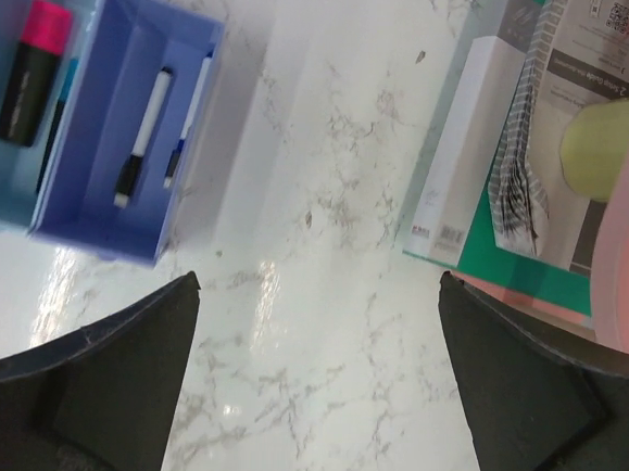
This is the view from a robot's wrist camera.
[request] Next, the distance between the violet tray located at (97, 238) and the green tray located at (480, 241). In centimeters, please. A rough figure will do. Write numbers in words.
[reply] Thirty centimetres.
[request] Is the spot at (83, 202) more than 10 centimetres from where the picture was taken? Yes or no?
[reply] Yes.
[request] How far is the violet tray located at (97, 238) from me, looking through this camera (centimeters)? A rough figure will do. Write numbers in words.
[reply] Twenty-nine centimetres.
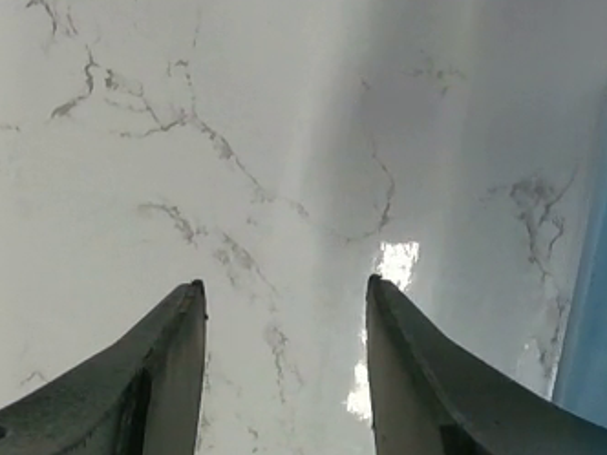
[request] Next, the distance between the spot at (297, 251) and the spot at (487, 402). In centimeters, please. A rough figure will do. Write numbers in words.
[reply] Twelve centimetres.
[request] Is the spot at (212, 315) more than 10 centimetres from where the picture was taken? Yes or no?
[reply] Yes.
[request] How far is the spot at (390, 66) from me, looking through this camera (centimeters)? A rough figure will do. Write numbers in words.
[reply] Eighteen centimetres.
